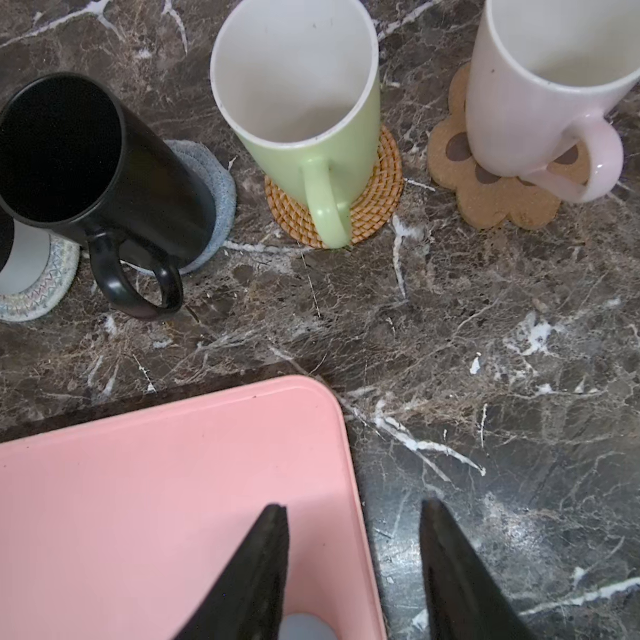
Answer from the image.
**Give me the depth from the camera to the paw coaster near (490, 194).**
About 25.9 cm

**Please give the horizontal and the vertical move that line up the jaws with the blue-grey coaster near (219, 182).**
10.8 cm left / 5.1 cm up

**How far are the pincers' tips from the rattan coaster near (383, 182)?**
About 22.8 cm

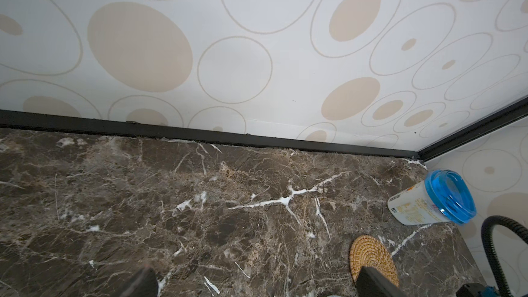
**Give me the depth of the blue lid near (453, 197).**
About 35.2 cm

